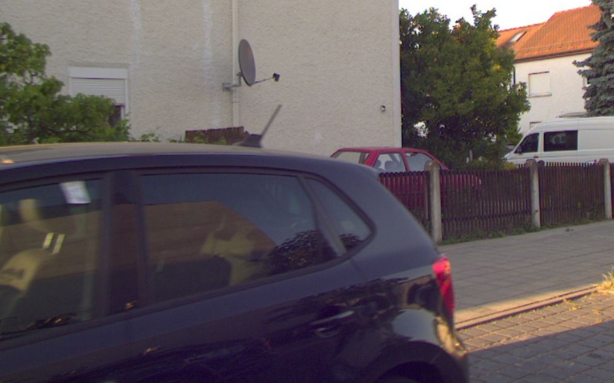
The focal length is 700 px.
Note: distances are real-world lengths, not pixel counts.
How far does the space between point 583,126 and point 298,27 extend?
14.4 metres

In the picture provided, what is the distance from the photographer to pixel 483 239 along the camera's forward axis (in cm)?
1043

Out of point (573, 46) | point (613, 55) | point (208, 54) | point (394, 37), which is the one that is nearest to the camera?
point (208, 54)

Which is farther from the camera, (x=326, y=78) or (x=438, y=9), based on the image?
(x=438, y=9)

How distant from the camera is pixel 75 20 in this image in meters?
11.6

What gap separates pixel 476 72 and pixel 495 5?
200cm

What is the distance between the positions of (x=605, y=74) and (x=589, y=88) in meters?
1.71

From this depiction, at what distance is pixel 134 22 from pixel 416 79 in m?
7.00

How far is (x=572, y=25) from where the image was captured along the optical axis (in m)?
36.9

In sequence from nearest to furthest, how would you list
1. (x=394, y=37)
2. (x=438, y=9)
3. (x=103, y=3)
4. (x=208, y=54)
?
1. (x=103, y=3)
2. (x=208, y=54)
3. (x=394, y=37)
4. (x=438, y=9)

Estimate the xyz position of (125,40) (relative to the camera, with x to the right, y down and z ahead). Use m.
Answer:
(-3.11, -2.52, 12.13)

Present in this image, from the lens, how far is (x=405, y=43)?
1797 cm

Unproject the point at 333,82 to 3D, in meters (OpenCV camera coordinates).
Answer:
(0.58, -2.21, 14.69)

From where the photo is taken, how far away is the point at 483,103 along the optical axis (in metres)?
16.2

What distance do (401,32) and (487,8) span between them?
2252 millimetres

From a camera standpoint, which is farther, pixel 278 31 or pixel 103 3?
pixel 278 31

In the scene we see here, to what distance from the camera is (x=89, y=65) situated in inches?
466

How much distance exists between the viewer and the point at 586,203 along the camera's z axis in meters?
13.0

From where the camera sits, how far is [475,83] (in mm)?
16034

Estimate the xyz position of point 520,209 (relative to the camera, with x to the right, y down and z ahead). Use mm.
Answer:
(3605, 297, 11648)

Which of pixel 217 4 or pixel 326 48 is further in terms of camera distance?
pixel 326 48

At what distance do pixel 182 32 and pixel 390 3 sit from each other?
202 inches

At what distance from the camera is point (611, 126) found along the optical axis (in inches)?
924
